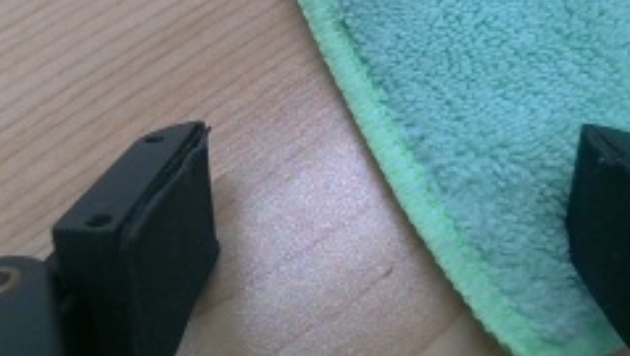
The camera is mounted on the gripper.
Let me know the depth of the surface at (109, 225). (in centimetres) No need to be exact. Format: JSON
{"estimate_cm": 7}
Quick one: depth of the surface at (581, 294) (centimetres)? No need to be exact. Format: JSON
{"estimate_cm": 9}
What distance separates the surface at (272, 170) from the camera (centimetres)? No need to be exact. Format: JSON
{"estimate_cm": 11}
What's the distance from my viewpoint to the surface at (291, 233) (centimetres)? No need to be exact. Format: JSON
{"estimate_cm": 11}
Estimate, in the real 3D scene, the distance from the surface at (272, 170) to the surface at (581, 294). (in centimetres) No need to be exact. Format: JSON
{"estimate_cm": 6}
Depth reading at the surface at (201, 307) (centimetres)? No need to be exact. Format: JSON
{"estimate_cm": 10}
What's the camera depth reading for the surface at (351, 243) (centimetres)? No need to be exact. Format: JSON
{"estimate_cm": 11}
